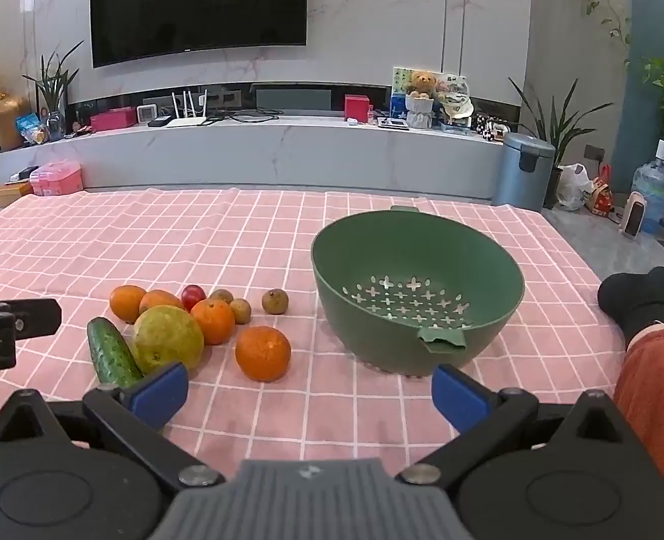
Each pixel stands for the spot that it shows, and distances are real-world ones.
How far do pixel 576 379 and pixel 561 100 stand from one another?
210.9 centimetres

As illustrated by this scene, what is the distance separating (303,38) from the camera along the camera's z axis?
5.205 feet

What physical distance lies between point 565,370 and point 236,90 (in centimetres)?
198.9

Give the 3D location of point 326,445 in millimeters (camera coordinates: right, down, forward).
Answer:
(-3, 131, 262)

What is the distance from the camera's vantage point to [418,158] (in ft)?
5.725

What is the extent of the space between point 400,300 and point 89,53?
2.342 metres

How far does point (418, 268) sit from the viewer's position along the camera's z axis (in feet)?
1.401

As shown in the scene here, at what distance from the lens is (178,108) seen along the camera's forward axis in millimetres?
1815

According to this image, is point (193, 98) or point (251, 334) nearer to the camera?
point (251, 334)

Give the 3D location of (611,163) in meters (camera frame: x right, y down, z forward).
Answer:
(1.829, -0.696, 1.902)

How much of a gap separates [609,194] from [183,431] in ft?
7.852

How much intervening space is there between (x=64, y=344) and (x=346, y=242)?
32.3 cm

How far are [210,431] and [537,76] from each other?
7.392 ft

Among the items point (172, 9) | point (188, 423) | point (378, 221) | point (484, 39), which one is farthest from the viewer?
point (484, 39)

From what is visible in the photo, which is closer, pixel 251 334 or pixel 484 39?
pixel 251 334

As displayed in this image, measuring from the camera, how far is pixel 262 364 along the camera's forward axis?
295 mm

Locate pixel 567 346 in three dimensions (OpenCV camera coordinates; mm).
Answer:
(263, 83, 357)

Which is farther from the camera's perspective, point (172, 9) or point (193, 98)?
point (193, 98)

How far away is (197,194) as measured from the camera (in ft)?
2.147

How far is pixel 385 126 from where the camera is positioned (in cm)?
172.3

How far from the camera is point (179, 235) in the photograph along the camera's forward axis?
525 millimetres

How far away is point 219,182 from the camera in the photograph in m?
1.840

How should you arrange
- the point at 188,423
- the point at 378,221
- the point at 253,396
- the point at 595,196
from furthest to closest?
1. the point at 595,196
2. the point at 378,221
3. the point at 253,396
4. the point at 188,423
